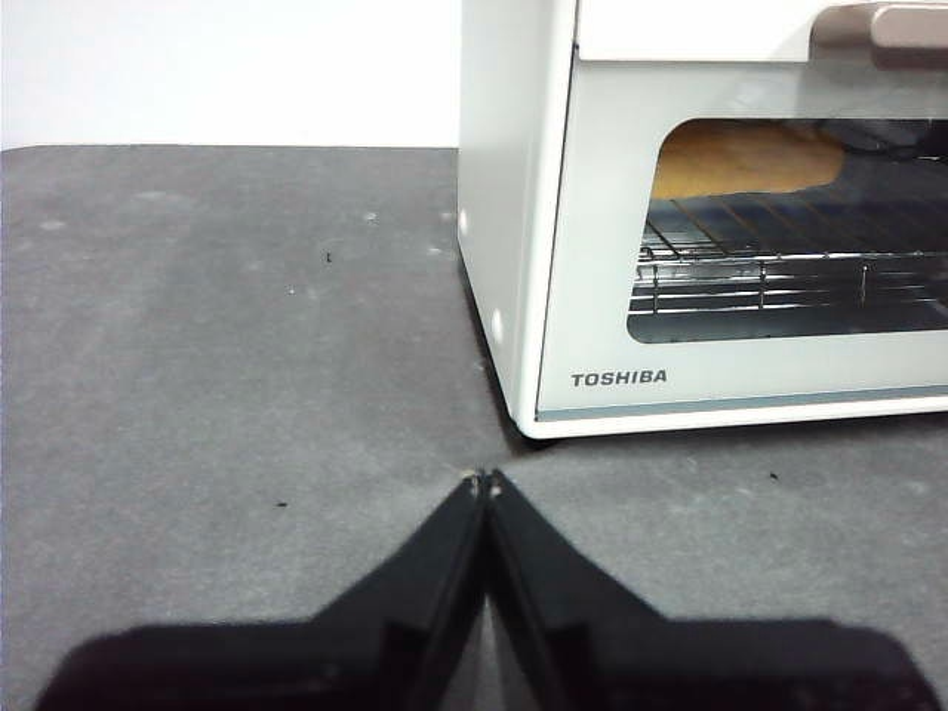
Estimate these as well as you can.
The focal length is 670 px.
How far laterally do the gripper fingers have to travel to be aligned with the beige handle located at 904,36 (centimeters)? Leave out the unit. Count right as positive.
11.4
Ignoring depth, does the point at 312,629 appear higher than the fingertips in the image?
no
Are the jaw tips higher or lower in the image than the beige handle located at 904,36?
lower
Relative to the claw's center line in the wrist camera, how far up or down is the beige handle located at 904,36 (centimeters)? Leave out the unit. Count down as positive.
-8.9
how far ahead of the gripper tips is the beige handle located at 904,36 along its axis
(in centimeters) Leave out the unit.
9.8
